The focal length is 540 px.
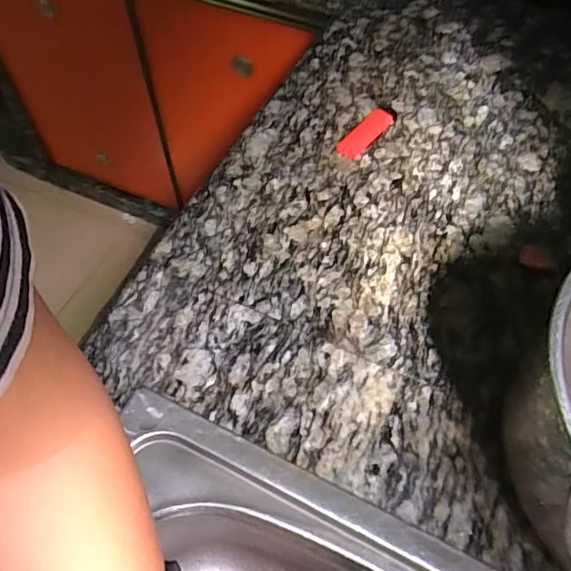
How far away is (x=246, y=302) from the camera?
1.505ft

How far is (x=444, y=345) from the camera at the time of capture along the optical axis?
0.432 m

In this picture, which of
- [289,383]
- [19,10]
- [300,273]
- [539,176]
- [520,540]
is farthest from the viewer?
[19,10]

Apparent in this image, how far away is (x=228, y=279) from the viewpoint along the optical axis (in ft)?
1.544

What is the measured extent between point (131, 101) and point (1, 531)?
43.22 inches

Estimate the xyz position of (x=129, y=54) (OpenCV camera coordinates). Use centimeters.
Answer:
(-30.9, -45.7, 106.0)

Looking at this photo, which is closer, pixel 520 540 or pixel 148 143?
pixel 520 540

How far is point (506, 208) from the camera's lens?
50.1 centimetres

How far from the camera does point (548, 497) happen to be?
0.345 metres

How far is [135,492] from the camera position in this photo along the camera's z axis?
0.252 m

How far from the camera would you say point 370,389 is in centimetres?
41.3

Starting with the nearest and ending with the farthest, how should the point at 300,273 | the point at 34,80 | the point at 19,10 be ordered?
1. the point at 300,273
2. the point at 19,10
3. the point at 34,80

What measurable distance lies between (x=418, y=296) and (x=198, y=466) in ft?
0.736

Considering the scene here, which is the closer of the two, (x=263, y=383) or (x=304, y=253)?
(x=263, y=383)

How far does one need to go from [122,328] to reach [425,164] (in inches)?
12.92

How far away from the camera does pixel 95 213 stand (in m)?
1.501

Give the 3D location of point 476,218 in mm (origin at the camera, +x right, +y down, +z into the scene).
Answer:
(177, -62, 496)

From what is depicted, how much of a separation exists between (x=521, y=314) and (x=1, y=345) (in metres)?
0.381

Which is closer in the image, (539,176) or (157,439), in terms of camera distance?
(157,439)

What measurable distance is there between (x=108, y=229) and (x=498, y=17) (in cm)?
115.6

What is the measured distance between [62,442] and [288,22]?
70.4 centimetres

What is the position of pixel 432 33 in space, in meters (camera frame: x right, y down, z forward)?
(0.174, -0.298, 0.633)

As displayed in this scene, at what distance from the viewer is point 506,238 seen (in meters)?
0.481
